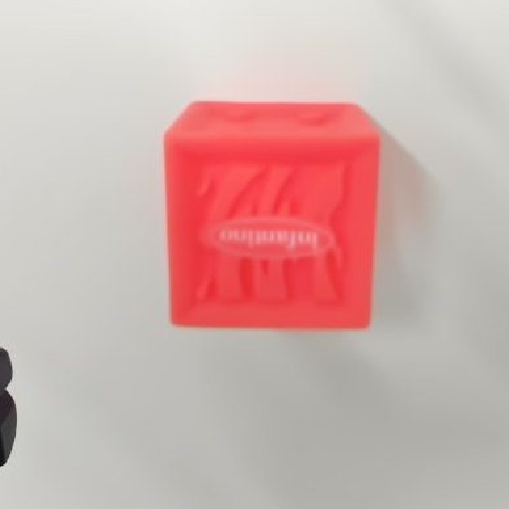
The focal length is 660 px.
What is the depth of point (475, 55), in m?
0.205
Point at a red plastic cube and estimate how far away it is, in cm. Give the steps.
Pixel: (272, 181)
Edges: (169, 214), (374, 216)
Span in the image = sqrt((374 - 169)**2 + (216 - 214)**2) = 205 px
True span ~ 5.2 cm
Distance from the camera = focal length * true span / span in the image = 660 * 5.2 / 205 = 16.7 cm
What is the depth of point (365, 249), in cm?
17.1
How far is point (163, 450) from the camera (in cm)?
24.2
